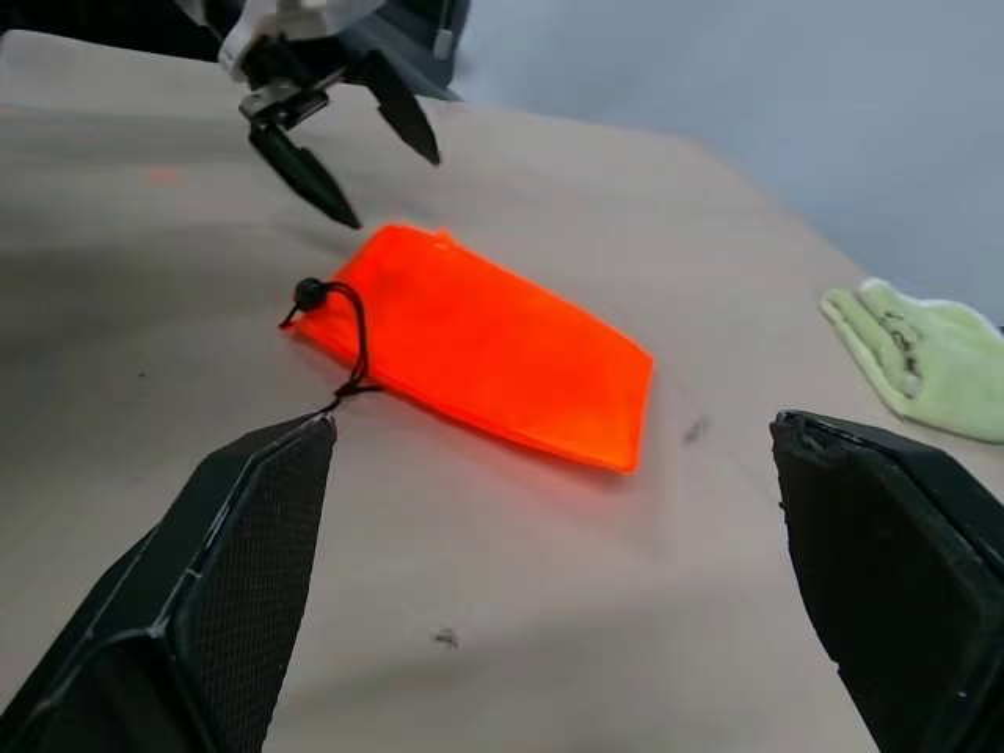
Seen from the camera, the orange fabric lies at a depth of 33.7cm.
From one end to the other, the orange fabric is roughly 19.0cm.
